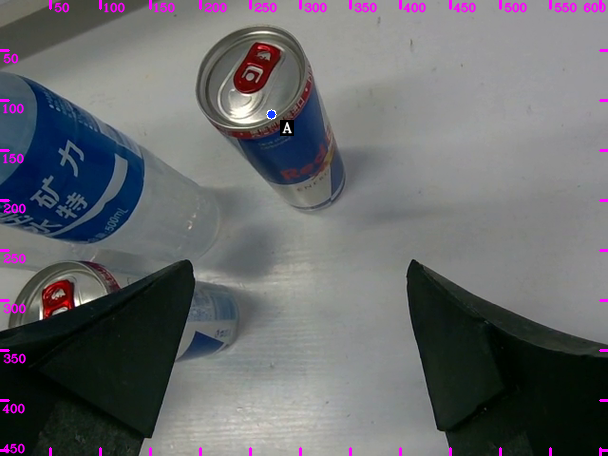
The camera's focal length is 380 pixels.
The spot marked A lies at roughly 6.3 inches from the camera.
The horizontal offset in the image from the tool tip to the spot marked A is 0.5 inches left.
